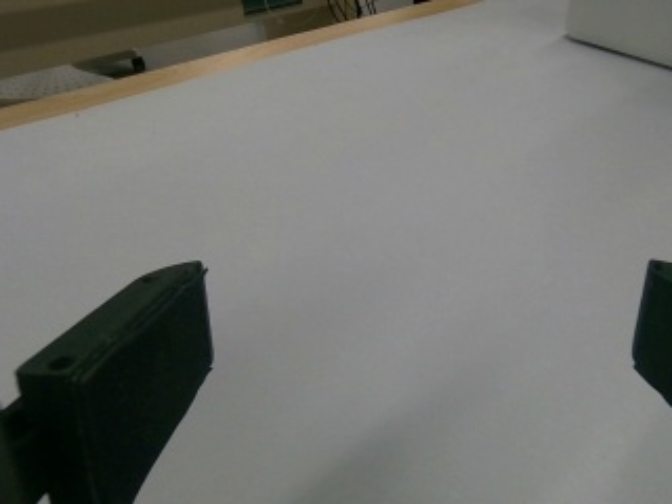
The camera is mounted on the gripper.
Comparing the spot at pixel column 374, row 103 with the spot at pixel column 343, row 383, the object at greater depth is the spot at pixel column 374, row 103.
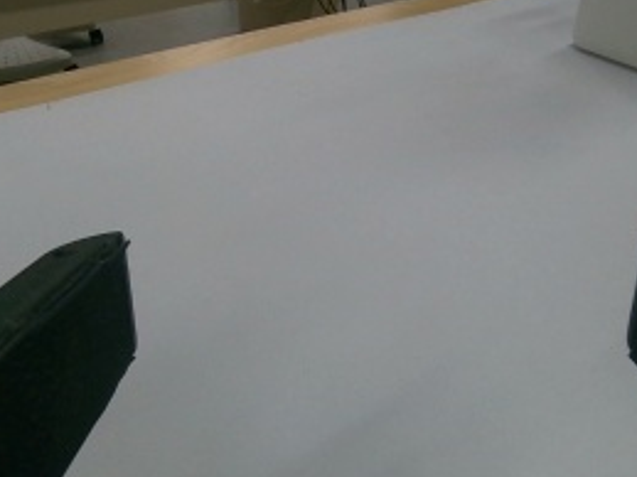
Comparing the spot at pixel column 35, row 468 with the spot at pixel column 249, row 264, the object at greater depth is the spot at pixel column 249, row 264.
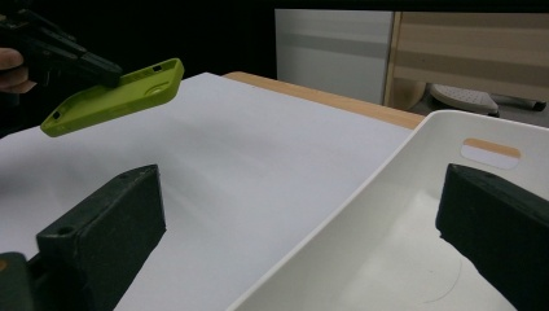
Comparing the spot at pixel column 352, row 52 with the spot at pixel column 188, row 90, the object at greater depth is the spot at pixel column 352, row 52.
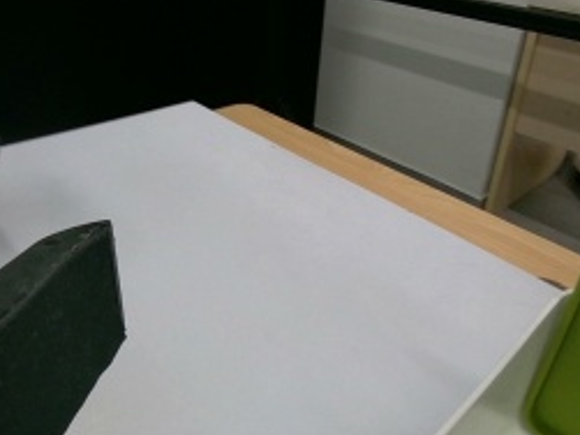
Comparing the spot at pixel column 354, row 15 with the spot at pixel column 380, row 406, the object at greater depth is the spot at pixel column 354, row 15.
